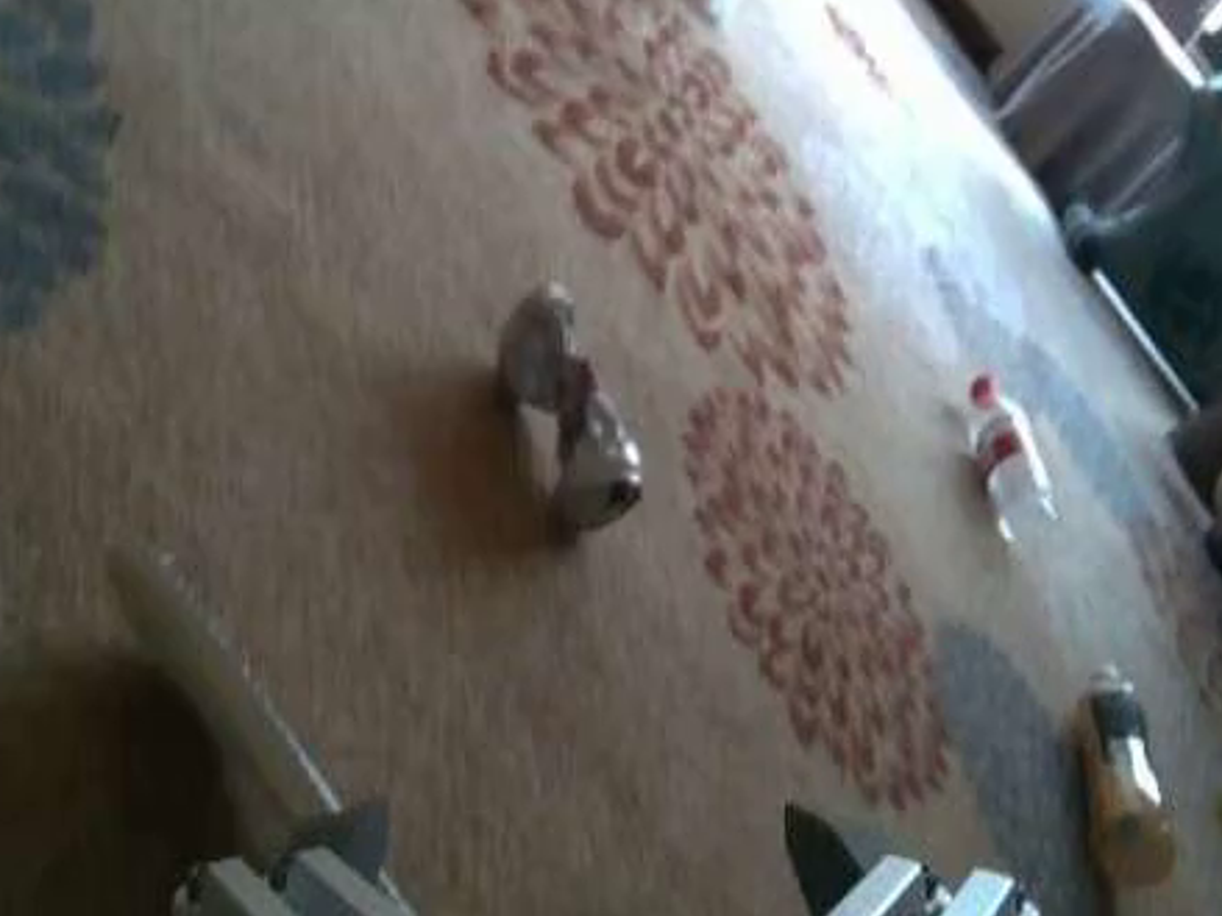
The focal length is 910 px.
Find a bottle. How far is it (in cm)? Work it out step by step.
Position in the image: (1006, 449)
Edge pixels: (979, 378), (1032, 524)
Size in the image = √((1032 − 979)² + (524 − 378)²) = 155 px
Physical size ≈ 19.1 cm
Distance = focal length × physical size / size in the image = 910 × 19.1 / 155 = 112.1 cm
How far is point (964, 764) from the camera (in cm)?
73.9
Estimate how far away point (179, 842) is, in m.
0.330
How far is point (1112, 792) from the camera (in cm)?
82.0
